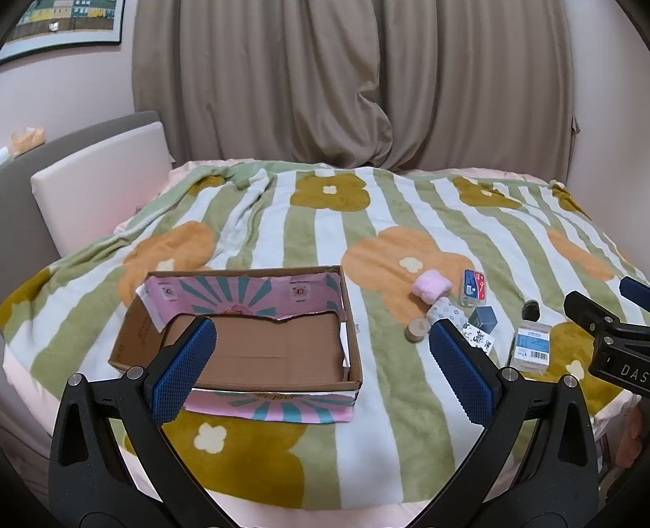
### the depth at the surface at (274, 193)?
Roughly 799 millimeters.

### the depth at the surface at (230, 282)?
Roughly 350 millimeters.

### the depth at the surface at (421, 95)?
Roughly 759 millimeters.

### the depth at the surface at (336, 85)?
Roughly 782 millimeters.

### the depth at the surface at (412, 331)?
Roughly 360 millimeters.

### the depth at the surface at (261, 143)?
Roughly 981 millimeters.

